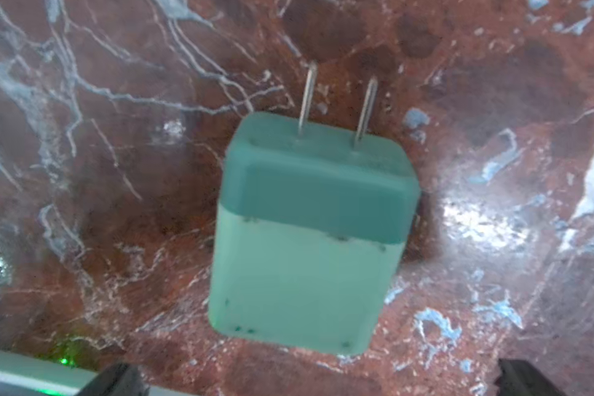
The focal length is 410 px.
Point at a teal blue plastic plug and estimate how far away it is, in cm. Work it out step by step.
Position in the image: (321, 190)
Edge pixels: (221, 191), (411, 225)
Size in pixels = sqrt((411 - 221)^2 + (225 - 191)^2) = 193 px
Actual size ≈ 4.0 cm
Distance = focal length * actual size / size in pixels = 410 * 4.0 / 193 = 8.5 cm
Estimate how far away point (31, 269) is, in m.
0.119
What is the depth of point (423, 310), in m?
0.125
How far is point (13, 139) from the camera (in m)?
0.106
